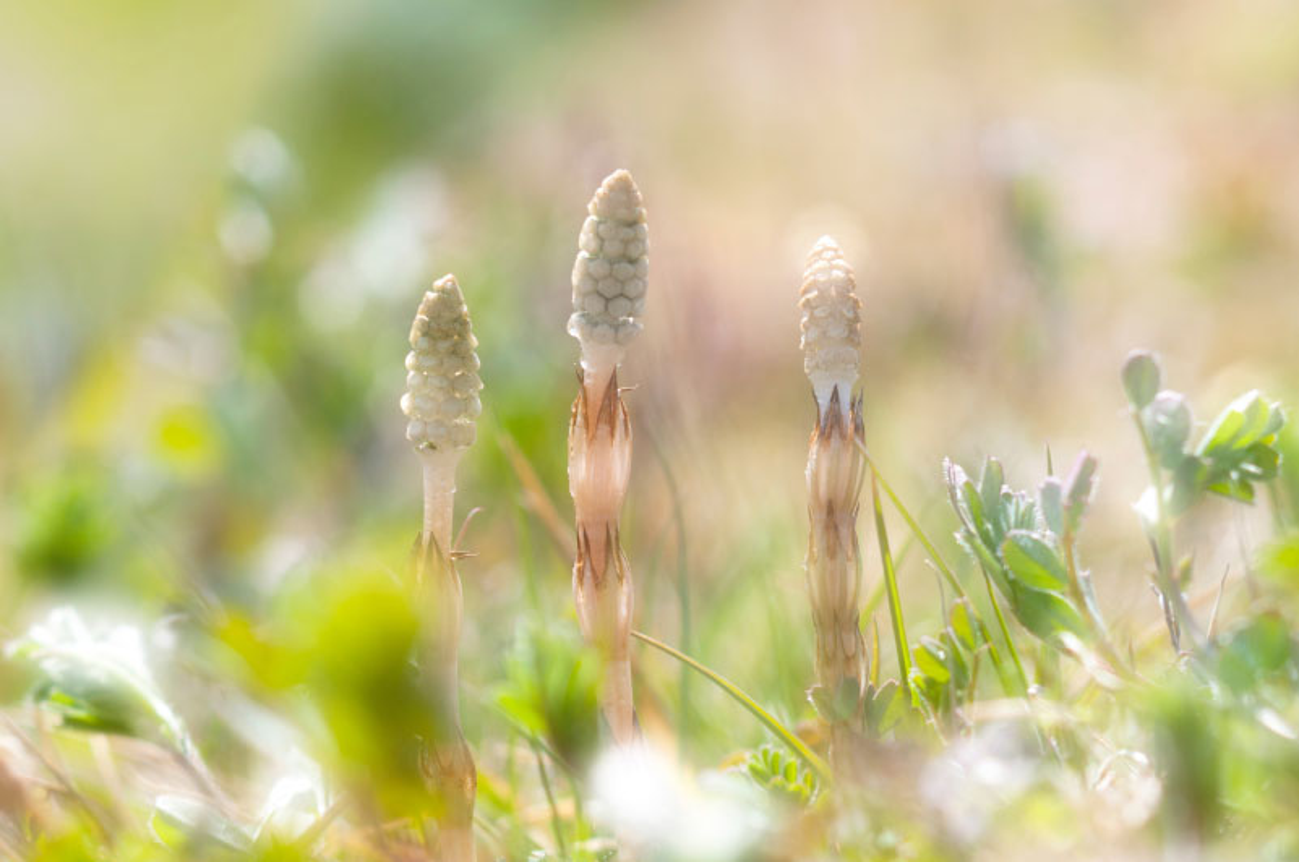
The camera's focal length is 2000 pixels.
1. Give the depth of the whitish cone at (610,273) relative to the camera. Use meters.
Close to 0.277 m.
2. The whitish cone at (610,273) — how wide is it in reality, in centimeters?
It measures about 1.0 cm.
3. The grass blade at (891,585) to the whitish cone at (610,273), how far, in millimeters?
I get 62 mm.
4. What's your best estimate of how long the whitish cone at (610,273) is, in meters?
That's around 0.028 m.
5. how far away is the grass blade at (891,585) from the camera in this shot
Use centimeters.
The camera is 29.1 cm from the grass blade at (891,585).
